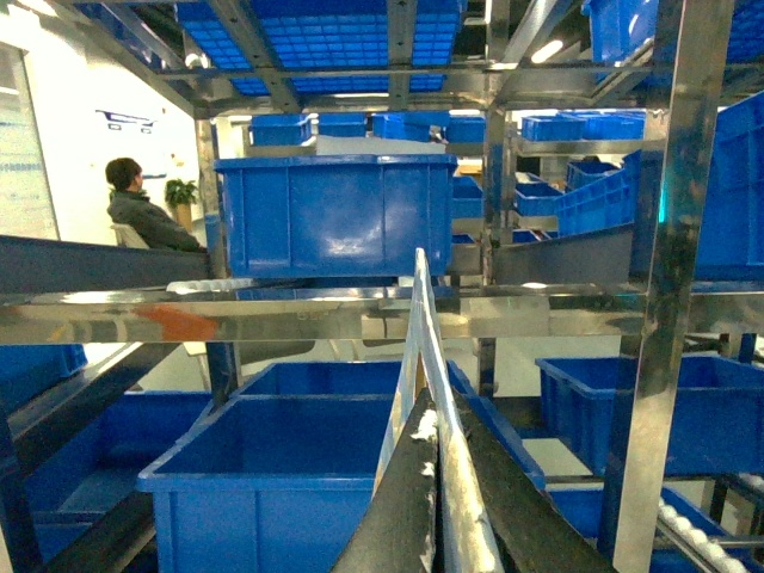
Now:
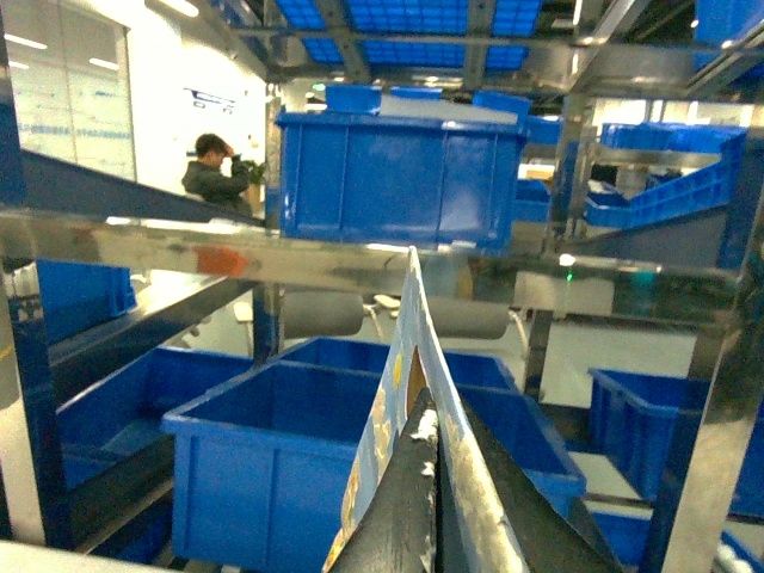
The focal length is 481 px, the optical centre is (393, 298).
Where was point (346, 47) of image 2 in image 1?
[274, 83]
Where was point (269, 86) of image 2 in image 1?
[198, 122]
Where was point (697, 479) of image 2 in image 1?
[634, 463]
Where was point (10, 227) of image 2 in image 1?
out of view
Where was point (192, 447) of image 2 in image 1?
[172, 502]
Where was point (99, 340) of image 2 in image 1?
[56, 404]
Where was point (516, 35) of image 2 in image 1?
[434, 64]
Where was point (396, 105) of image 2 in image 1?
[331, 144]
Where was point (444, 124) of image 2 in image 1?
[379, 159]
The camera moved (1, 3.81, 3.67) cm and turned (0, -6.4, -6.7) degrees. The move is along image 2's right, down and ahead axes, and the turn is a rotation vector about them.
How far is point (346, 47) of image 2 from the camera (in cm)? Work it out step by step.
Match in image 1: (274, 83)
Lens distortion: small
Without the rotation = (274, 83) rotated by (0, 6.4, 6.7) degrees = (355, 78)
Disparity in y = 78 − 47 = 31 px
Pixels from centre = 78 − 298 = -220 px
Depth = (focal length × move down − pixels from centre × move ahead) / disparity = (481 × 3.81 − (-220) × 3.67) / 31 = (1832.61 − (-807.4)) / 31 = 2640.01 / 31 = 85.2 cm
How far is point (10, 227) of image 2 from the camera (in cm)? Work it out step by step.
Match in image 1: out of view, so can't triangulate
Depth by eye ≈ 43.4 cm
